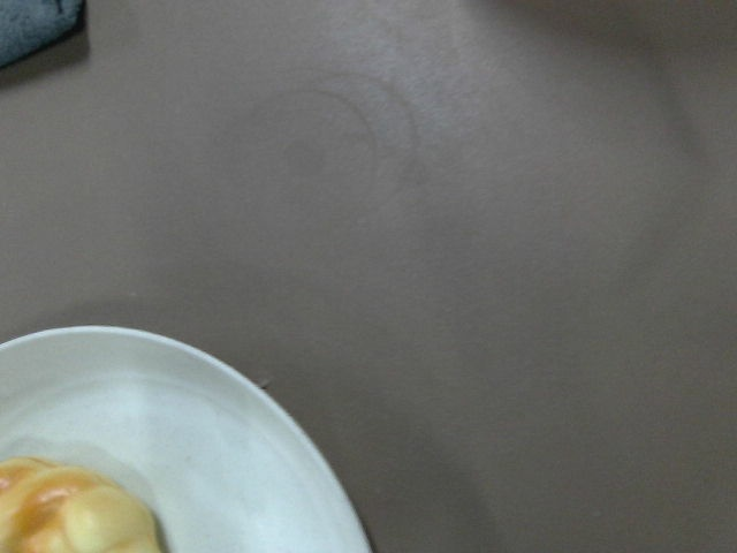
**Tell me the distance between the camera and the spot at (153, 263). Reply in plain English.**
21 centimetres.

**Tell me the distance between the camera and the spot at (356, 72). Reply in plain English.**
20 centimetres.

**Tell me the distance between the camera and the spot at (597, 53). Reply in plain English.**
19 centimetres.

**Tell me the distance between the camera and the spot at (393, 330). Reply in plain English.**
19 centimetres.

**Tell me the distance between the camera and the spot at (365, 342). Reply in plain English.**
19 centimetres.

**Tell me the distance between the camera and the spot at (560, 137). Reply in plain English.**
19 centimetres.

